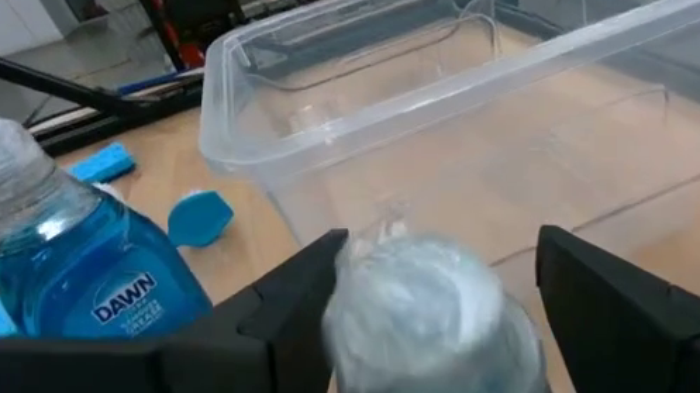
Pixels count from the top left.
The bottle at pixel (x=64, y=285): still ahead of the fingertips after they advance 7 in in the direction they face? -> Nope
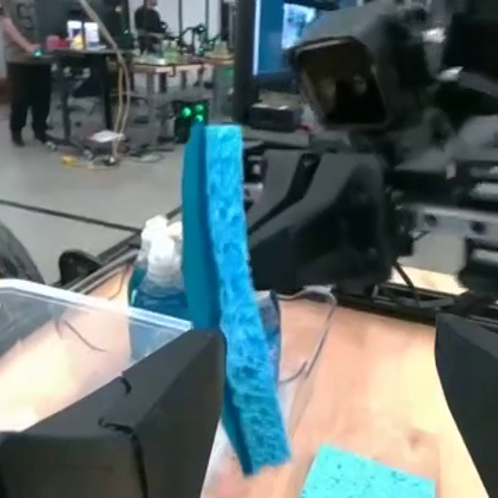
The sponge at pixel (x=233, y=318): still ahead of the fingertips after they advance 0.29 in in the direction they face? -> Yep
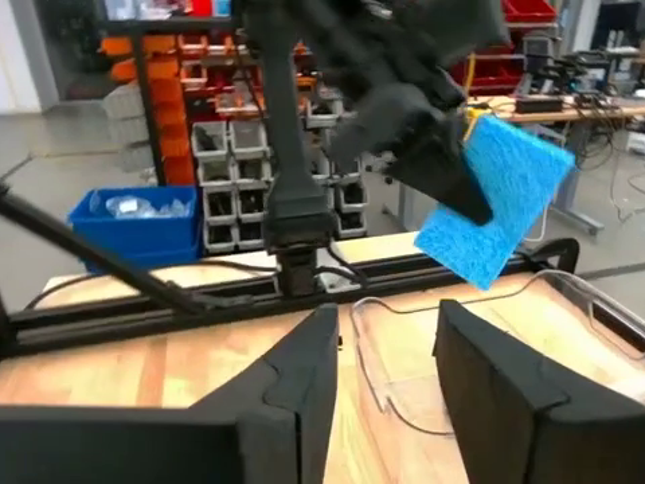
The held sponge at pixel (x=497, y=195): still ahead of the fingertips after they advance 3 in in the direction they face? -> Yep
